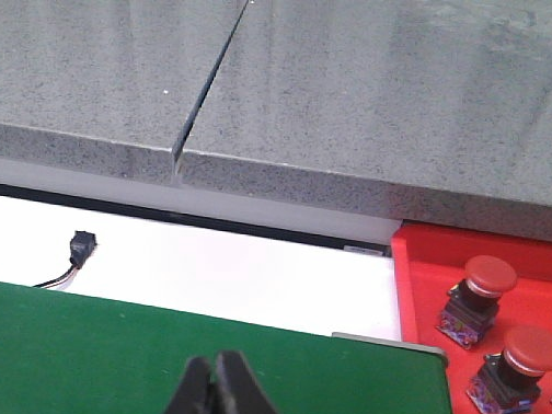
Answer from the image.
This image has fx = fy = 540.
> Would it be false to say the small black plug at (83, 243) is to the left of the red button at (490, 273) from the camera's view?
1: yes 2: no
2
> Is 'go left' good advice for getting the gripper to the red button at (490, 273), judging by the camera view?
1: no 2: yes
1
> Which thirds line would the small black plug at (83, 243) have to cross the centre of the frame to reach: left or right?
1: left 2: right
2
